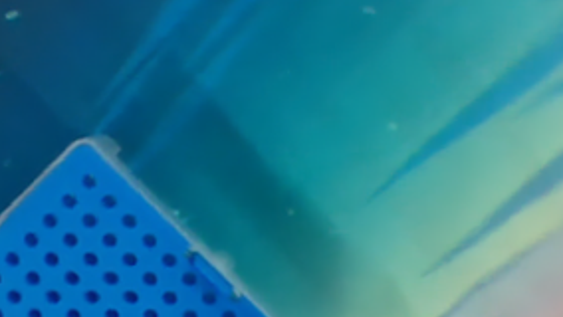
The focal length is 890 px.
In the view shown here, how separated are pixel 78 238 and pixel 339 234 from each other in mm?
94

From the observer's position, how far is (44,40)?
305mm

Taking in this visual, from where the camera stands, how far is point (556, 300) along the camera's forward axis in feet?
1.069

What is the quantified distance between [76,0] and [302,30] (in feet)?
0.253

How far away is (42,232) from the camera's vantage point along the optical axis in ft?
0.914

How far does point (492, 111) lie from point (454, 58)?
2.3 cm

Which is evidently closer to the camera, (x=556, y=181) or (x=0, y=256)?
(x=0, y=256)

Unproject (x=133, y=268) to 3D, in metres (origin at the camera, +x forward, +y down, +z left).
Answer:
(0.282, 0.035, 0.047)

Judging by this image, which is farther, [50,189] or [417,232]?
[417,232]

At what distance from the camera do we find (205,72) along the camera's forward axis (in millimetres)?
309

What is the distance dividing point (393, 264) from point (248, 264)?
51 mm

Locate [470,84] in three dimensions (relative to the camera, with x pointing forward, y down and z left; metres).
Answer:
(0.314, -0.025, -0.064)

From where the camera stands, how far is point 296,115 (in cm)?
31.2

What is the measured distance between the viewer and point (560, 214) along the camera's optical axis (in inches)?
12.68

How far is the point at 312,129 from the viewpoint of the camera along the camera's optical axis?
31.3cm

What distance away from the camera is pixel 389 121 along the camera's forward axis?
0.314 m

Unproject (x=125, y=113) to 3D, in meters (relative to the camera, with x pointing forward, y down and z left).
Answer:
(0.309, -0.016, 0.054)

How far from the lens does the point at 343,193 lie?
12.47 inches

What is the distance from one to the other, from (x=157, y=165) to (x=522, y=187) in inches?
4.99

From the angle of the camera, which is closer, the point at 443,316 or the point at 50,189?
the point at 50,189
